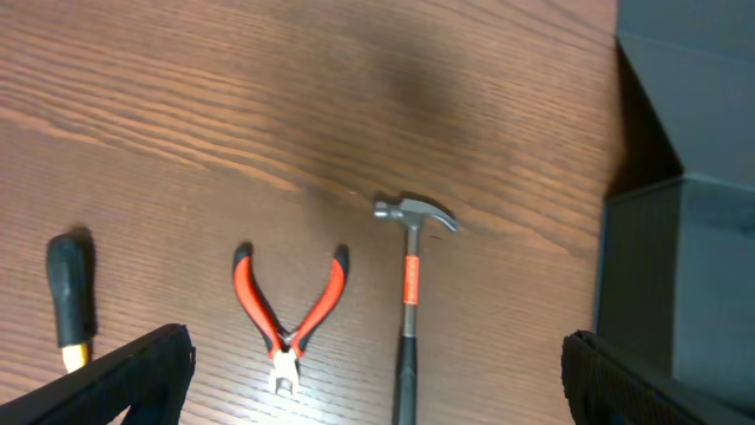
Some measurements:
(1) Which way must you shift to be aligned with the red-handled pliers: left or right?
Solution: left
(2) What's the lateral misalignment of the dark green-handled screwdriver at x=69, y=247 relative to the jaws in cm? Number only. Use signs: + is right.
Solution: -21.5
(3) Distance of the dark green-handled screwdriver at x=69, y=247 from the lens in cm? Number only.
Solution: 26.3
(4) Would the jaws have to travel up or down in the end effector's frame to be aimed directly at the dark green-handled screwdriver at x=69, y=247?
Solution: down
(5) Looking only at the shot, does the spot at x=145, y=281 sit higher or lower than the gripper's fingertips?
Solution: higher
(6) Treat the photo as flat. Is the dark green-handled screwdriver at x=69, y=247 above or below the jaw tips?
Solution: above
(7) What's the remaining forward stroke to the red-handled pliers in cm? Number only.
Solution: 13.6
